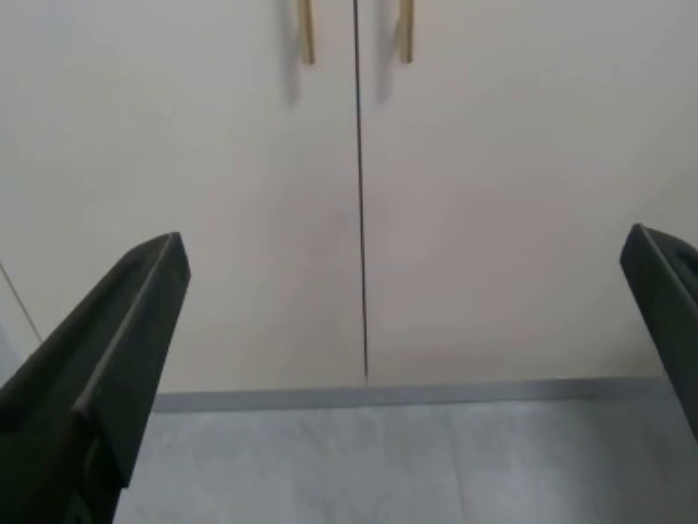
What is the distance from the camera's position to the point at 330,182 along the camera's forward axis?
1.826 feet

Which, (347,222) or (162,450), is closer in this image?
(347,222)

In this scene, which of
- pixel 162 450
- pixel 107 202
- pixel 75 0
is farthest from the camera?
pixel 162 450

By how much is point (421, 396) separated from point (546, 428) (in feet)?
0.594

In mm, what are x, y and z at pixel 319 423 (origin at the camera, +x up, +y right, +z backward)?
(-233, -42, -841)

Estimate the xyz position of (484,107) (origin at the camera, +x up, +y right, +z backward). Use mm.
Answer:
(133, 117, -509)

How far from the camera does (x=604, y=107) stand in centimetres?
50.8

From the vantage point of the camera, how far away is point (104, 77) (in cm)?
49.1

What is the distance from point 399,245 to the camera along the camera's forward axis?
1.989ft

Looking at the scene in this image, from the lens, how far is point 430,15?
0.460 meters

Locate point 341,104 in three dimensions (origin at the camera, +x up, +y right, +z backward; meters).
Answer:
(0.135, -0.006, -0.508)

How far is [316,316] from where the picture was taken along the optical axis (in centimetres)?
67.0

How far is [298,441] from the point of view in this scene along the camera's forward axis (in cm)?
81.9

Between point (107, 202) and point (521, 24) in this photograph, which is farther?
point (107, 202)

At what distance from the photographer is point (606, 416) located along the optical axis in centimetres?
82.4

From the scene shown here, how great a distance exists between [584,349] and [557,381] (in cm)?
13.9

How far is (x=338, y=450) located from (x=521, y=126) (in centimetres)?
50.3

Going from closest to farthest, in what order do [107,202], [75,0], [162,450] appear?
[75,0]
[107,202]
[162,450]

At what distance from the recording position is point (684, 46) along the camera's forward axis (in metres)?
0.473

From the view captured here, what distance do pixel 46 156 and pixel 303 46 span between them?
0.263m

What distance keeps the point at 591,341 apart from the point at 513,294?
5.28 inches

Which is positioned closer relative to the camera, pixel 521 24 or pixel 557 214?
pixel 521 24

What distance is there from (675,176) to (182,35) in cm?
46.1
